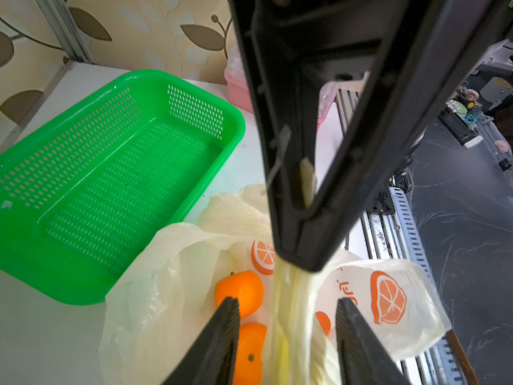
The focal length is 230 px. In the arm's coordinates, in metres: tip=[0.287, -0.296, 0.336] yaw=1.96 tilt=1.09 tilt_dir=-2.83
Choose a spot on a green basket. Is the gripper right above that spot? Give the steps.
Green basket: at (69, 260)
Where the gripper would land: (256, 341)
Gap right in the image ~ -0.297 m
Gap up in the image ~ 0.095 m
Image right, in the arm's axes = (cos(yaw), sin(yaw)) = (cos(1.96), sin(1.96)) = (-0.379, 0.925)
Image up, in the arm's axes = (-sin(yaw), cos(yaw)) = (-0.925, -0.379)
Move = gap right * image right + gap up * image up = -0.297 * (-0.379, 0.925) + 0.095 * (-0.925, -0.379) = (0.025, -0.311) m
Goal = tip + move = (0.287, -0.296) + (0.025, -0.311) = (0.312, -0.607) m
Length of the move = sqrt(0.025**2 + (-0.311)**2) = 0.312 m
Lined up (within 0.02 m)? 0.312 >= 0.02, so no
